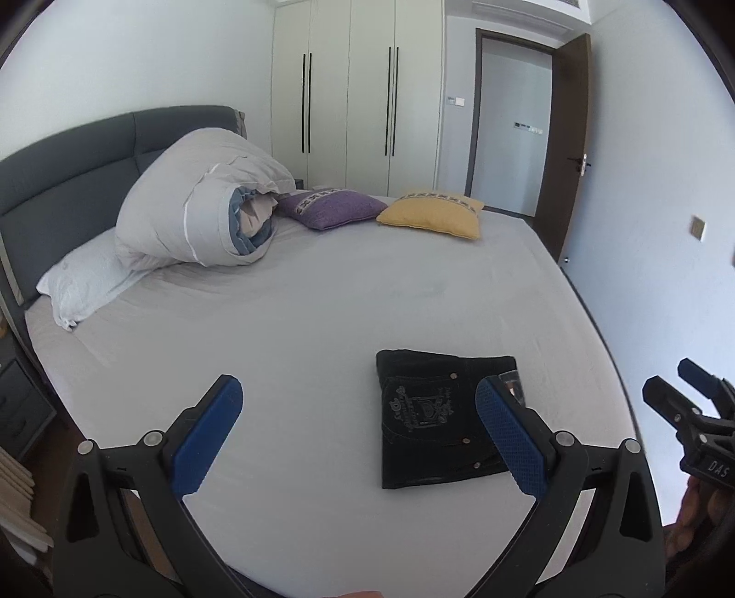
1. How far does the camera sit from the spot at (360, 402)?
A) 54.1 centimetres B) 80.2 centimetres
A) 54.1 centimetres
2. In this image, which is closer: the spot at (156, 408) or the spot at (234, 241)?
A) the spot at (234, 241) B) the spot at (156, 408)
B) the spot at (156, 408)
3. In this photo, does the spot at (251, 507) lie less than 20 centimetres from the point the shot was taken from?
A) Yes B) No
B) No
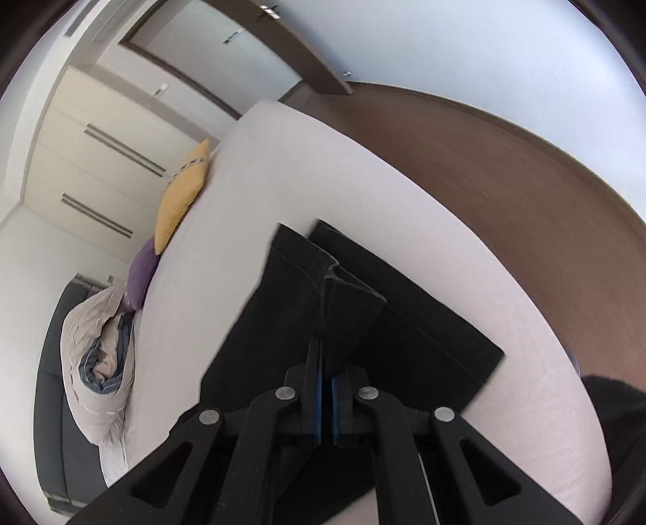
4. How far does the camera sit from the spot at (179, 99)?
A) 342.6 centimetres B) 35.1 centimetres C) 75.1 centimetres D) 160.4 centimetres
D) 160.4 centimetres
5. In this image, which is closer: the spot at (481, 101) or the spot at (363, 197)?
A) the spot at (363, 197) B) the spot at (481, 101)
A) the spot at (363, 197)
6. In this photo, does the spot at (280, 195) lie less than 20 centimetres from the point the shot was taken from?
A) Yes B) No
B) No
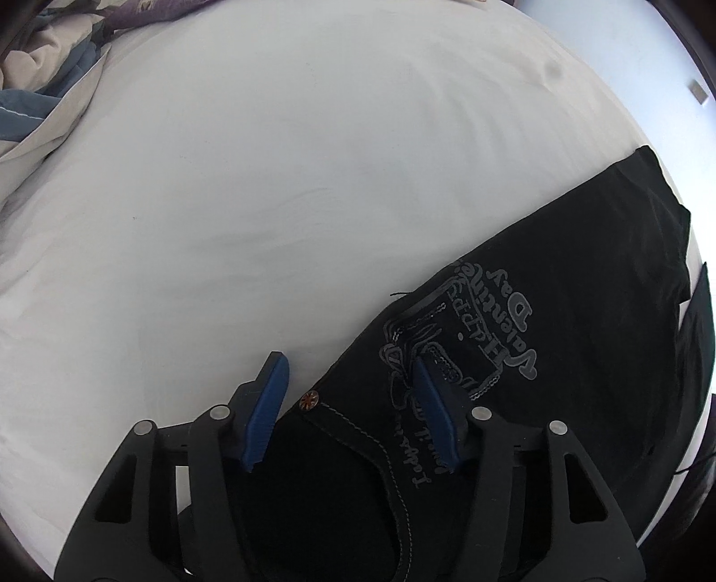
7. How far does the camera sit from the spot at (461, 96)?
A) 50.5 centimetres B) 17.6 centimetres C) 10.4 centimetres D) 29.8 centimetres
B) 17.6 centimetres
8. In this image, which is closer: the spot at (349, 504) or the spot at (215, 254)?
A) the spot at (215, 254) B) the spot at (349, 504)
B) the spot at (349, 504)
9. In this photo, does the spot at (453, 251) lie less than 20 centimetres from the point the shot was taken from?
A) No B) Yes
B) Yes
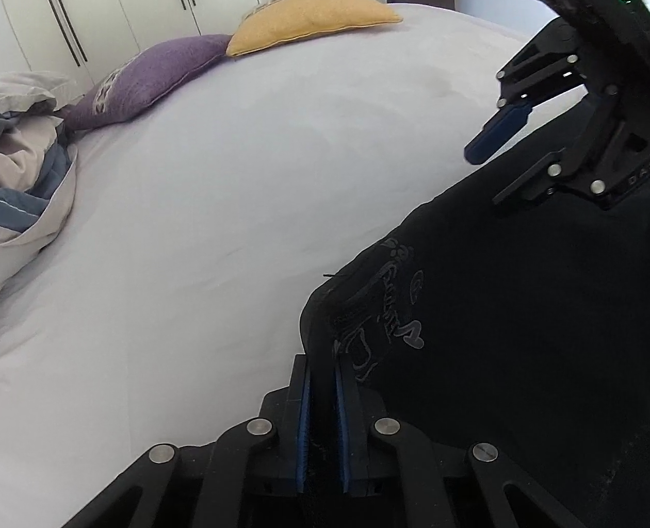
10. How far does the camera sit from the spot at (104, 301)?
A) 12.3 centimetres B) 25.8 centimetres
B) 25.8 centimetres
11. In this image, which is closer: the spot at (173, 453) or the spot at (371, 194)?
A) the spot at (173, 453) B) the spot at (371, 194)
A) the spot at (173, 453)
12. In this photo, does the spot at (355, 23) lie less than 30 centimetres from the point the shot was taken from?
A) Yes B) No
B) No
